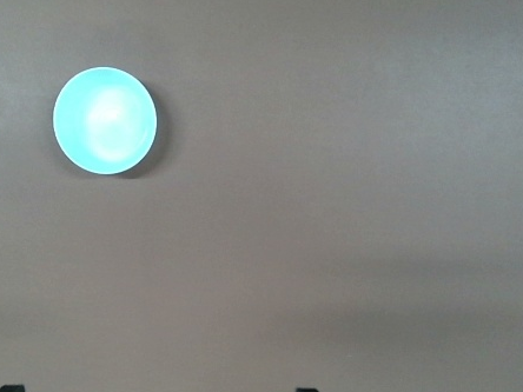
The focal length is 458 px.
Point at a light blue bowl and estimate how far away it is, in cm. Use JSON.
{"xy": [106, 120], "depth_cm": 55.5}
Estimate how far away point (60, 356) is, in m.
0.62
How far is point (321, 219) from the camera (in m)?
0.57
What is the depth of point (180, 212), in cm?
57.8
